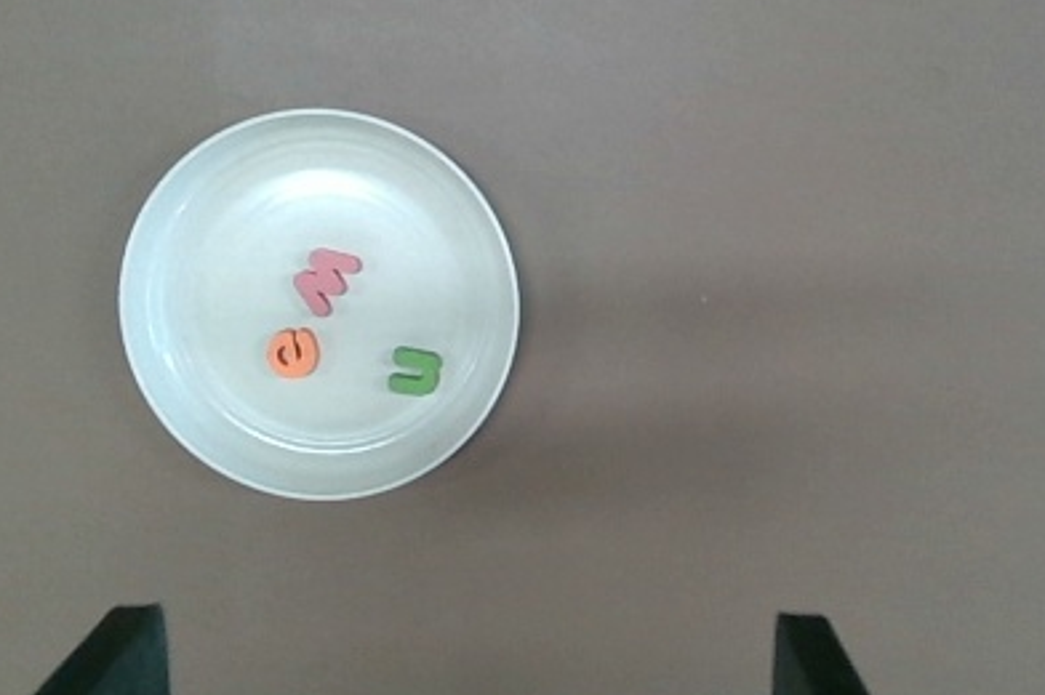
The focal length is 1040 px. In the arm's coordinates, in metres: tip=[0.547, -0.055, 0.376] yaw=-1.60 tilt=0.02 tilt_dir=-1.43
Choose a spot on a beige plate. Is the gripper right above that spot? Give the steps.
Beige plate: at (209, 283)
Spot straight below the gripper: (504, 300)
Gap right in the picture ~ -0.151 m
Gap up in the picture ~ 0.010 m
Picture right, in the arm's axes = (cos(yaw), sin(yaw)) = (cos(-1.60), sin(-1.60)) = (-0.029, -1.000)
Picture up, in the arm's axes = (-sin(yaw), cos(yaw)) = (1.000, -0.029)
Move = gap right * picture right + gap up * picture up = -0.151 * (-0.029, -1.000) + 0.010 * (1.000, -0.029) = (0.014, 0.151) m
New position = tip + move = (0.547, -0.055) + (0.014, 0.151) = (0.561, 0.096) m
Distance to move = sqrt(0.014**2 + 0.151**2) = 0.152 m
Lined up (within 0.02 m)? 0.152 >= 0.02, so no
